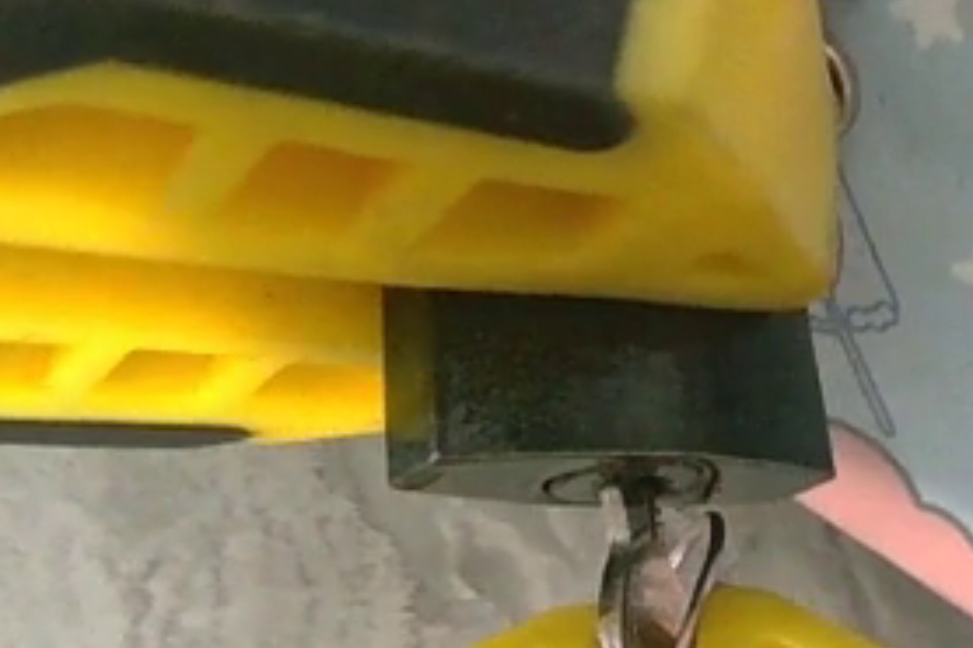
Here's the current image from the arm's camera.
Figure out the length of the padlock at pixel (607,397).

roughly 2.8 cm

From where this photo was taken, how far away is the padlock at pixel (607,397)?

roughly 8.4 cm

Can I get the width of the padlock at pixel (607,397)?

roughly 1.2 cm

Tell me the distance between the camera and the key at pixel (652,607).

roughly 8.6 cm

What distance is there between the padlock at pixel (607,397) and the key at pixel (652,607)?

roughly 1.4 cm

